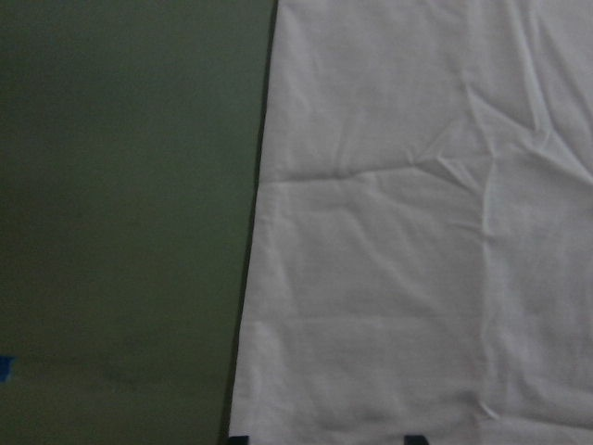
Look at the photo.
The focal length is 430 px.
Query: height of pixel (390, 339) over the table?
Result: 0 in.
